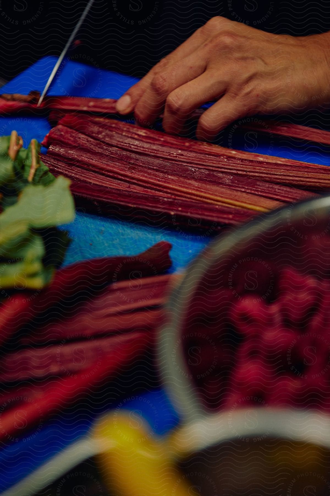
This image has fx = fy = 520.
| the cut end of stalk located at 33,161 camera depth (inches) | 17 |
